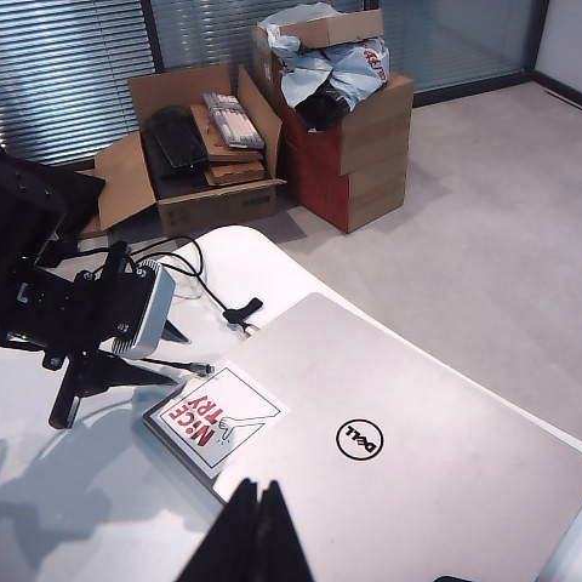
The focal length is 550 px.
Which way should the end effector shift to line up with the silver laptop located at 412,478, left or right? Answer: right
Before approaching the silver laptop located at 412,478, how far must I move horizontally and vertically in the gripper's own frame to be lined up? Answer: 0.083 m to the right; 0.276 m down
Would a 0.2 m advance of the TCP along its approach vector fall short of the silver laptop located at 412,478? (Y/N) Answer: Y
